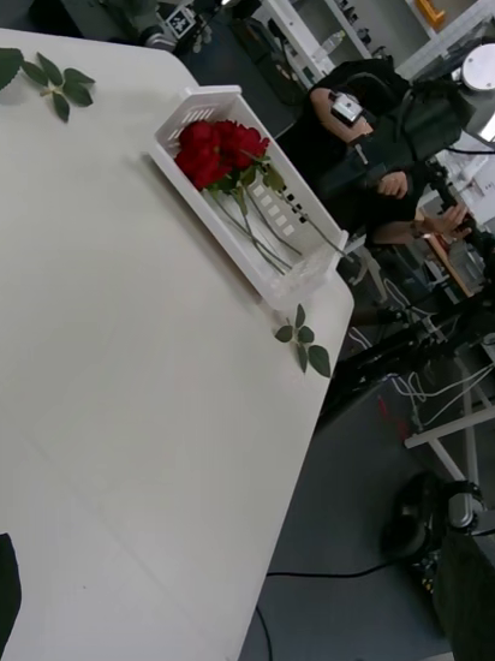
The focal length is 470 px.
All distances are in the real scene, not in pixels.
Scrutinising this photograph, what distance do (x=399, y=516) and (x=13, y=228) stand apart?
7.380 feet

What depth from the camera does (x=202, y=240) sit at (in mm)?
748

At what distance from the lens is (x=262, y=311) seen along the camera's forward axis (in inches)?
30.93

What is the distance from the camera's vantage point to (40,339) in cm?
43.8

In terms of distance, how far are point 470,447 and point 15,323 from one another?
3423 mm

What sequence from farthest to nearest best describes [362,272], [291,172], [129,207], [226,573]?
1. [362,272]
2. [291,172]
3. [129,207]
4. [226,573]

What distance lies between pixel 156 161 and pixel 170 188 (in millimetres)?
53

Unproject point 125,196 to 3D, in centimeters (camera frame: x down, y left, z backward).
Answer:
(-18.9, 17.1, -65.0)

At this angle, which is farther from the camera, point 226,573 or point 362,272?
point 362,272

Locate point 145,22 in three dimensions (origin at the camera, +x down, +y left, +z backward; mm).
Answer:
(-1444, 474, -2122)

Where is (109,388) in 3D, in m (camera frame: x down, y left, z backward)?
(0.059, 0.140, -0.475)

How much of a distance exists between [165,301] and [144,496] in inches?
10.01

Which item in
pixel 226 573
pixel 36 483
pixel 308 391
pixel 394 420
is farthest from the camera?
pixel 394 420

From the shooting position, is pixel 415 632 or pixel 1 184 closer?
pixel 1 184

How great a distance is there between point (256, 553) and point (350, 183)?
0.502m

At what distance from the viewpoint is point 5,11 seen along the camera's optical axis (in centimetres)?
197.6

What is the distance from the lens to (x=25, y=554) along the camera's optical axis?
13.56 inches

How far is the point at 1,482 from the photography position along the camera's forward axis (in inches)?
13.97

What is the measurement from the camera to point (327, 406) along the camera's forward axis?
4.071ft

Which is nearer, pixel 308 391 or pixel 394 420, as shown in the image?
pixel 308 391

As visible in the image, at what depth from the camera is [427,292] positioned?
449.9cm

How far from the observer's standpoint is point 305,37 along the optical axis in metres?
2.882

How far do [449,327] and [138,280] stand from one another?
2.631 feet
